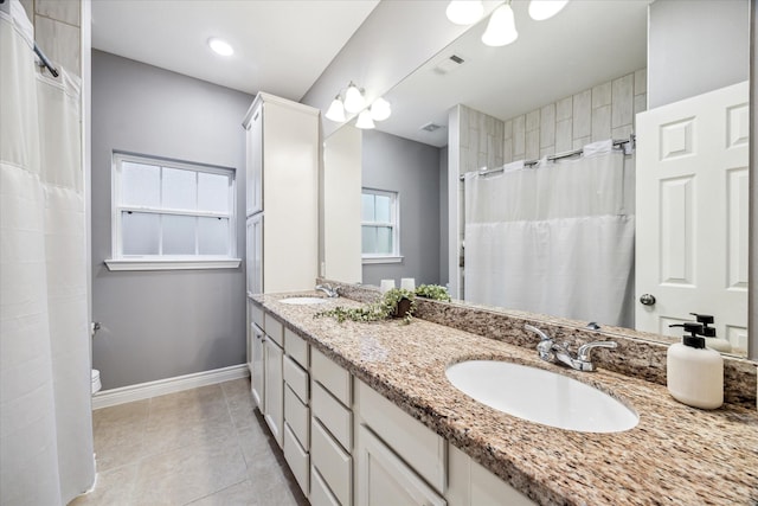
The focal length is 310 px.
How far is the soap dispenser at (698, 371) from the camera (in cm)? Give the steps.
Endpoints: (695, 322), (694, 407)
Physical size ≈ 17.8 cm
Apparent size = √((695 − 694)² + (407 − 322)²) = 85 px
Distance from the camera = focal length × physical size ÷ apparent size = 310 × 17.8 ÷ 85 = 64.9 cm
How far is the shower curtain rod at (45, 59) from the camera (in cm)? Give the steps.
Endpoints: (33, 46), (57, 77)
Physical size ≈ 15.2 cm
Apparent size = √((57 − 33)² + (77 − 46)²) = 39 px
Distance from the camera = focal length × physical size ÷ apparent size = 310 × 15.2 ÷ 39 = 120.8 cm
